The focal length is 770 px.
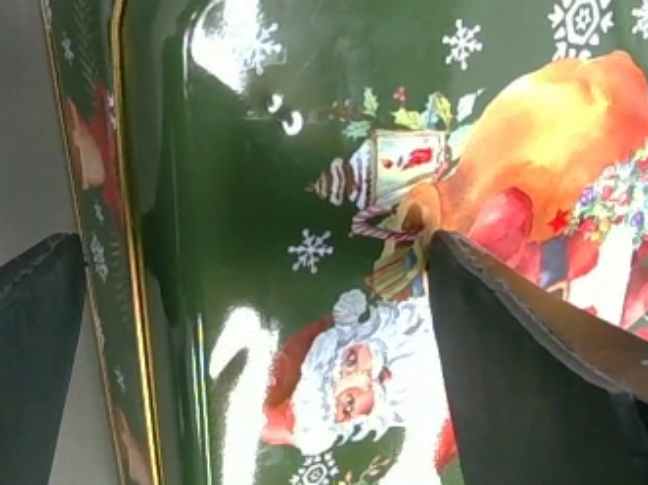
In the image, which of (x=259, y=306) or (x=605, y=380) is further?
(x=259, y=306)

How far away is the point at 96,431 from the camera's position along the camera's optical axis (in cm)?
20.6

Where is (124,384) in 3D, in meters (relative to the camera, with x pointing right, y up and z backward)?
(-0.043, -0.030, -0.166)

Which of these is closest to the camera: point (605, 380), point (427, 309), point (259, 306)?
point (605, 380)

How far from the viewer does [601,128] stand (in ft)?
0.55

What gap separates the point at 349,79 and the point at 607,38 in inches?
2.48

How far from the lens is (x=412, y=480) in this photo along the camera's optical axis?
18.1 cm

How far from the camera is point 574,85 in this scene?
0.521ft

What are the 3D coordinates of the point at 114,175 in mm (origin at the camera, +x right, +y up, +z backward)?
(-37, 12, -133)

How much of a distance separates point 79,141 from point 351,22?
60 millimetres

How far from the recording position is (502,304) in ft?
0.36

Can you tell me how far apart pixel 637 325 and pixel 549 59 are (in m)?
0.09

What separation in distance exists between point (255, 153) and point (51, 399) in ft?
0.17

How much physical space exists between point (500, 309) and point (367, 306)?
0.145ft

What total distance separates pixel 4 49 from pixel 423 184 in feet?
0.31

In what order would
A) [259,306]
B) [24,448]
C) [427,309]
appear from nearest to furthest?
[24,448] → [259,306] → [427,309]

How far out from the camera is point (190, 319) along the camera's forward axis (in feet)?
0.43

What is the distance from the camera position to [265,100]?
12.2 centimetres

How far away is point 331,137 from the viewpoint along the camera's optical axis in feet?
0.43

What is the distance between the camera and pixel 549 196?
0.17 m

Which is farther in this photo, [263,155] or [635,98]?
[635,98]

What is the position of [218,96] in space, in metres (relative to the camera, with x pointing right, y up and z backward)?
(-0.016, 0.023, -0.117)

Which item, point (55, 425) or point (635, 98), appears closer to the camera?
point (55, 425)
